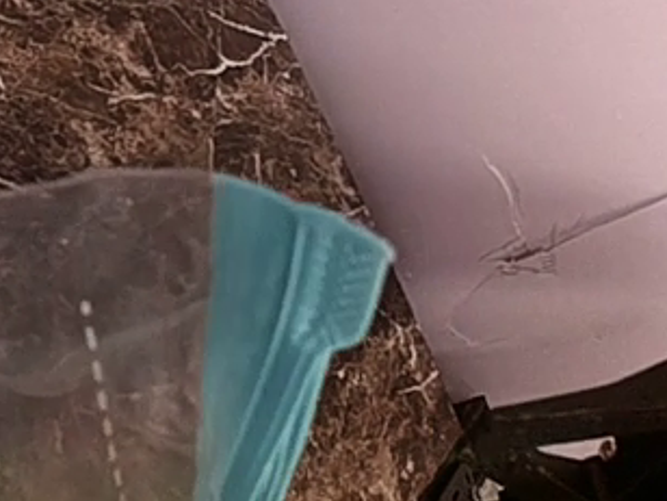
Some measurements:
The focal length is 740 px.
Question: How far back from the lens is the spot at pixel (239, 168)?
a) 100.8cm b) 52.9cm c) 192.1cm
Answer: b

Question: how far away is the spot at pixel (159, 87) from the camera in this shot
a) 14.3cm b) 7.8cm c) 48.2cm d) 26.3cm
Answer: c

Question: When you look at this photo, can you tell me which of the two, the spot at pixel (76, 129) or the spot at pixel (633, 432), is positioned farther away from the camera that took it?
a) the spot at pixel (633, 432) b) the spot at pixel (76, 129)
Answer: b

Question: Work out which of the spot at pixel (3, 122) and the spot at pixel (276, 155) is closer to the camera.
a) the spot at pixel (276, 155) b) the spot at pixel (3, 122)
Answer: b

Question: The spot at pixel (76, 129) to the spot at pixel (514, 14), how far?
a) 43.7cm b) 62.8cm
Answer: a

